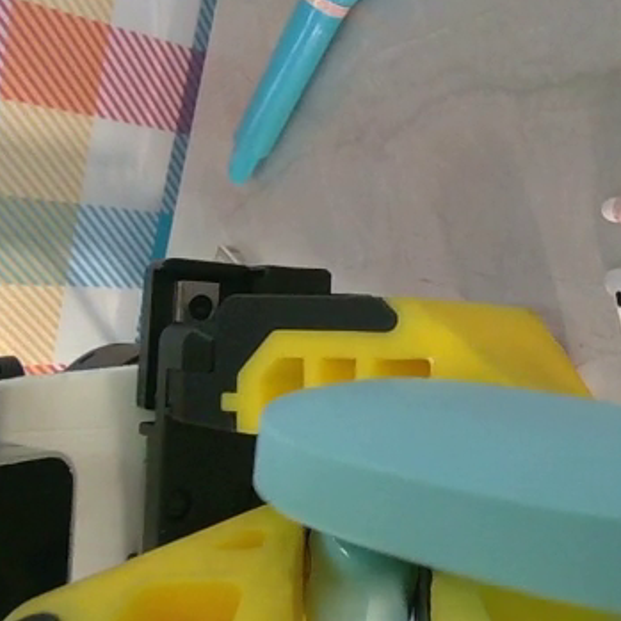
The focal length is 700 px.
The whitish earbud at [620, 298] would fall on which page of a book spread, left or right, if the image is printed mirrored?
Answer: left
If you stood in front of the camera, facing it, which way, right or left, would you turn your head to look straight at the case lid?
Answer: left
To push the whitish earbud at [620, 298] out of the shot without it ever being centred, should the camera turn right or left?
Answer: left
Switching sharp focus from the whitish earbud at [620, 298] to the case lid, should the focus distance move farther or nearer?
Answer: nearer
To tow the case lid toward the nearer side edge of the picture, do you pull it left?
Answer: no
